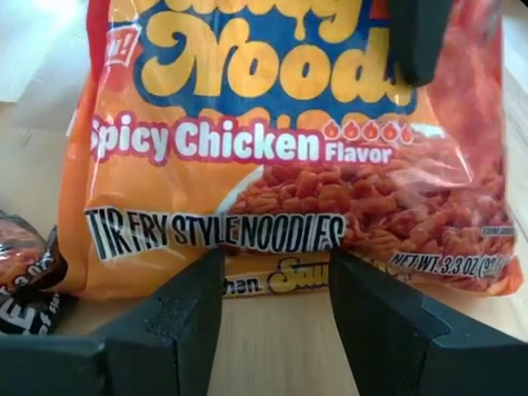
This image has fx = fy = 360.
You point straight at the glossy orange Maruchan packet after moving 0.5 centimeters left and 3.7 centimeters up.
